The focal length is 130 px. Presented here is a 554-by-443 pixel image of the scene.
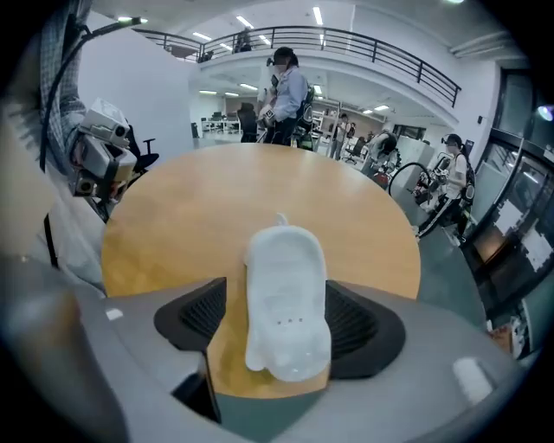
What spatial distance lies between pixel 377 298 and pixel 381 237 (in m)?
0.246

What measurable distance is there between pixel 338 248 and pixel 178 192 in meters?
0.380

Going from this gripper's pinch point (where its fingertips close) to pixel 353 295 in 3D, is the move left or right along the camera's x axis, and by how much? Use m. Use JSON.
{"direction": "right", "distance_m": 0.050}

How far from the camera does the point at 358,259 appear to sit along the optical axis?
0.190 m

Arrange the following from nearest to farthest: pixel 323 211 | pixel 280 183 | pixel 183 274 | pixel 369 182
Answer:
1. pixel 183 274
2. pixel 323 211
3. pixel 280 183
4. pixel 369 182

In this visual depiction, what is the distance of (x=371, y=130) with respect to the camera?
309.6 centimetres

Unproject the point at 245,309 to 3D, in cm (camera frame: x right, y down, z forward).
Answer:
(-3.5, 10.4, 12.8)

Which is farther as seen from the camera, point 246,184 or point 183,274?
point 246,184

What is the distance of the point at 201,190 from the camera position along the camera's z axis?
296 millimetres

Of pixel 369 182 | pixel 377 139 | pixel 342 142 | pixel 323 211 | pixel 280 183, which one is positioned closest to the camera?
pixel 323 211

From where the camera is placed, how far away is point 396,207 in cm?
34.3

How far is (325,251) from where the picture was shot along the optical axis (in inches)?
7.76

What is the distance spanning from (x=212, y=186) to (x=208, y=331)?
0.320 metres

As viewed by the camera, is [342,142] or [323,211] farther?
[342,142]

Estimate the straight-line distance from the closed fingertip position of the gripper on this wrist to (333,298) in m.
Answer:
0.055

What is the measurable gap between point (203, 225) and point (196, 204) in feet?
0.239

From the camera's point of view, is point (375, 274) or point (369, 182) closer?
point (375, 274)

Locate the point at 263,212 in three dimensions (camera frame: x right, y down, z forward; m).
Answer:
(-0.025, -0.010, 0.254)

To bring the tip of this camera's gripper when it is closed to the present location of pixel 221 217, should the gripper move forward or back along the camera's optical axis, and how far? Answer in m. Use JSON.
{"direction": "forward", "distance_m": 0.126}

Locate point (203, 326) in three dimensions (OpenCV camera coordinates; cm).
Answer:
(-4.4, 6.7, 6.0)

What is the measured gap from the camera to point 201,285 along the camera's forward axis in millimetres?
72

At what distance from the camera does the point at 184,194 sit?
0.281 m

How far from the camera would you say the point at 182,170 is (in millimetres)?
387

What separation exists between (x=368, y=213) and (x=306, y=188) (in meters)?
0.174

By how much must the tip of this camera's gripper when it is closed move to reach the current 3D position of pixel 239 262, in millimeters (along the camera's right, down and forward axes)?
(-43, 9, 62)

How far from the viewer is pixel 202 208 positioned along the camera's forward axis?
0.249 meters

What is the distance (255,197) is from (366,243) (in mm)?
248
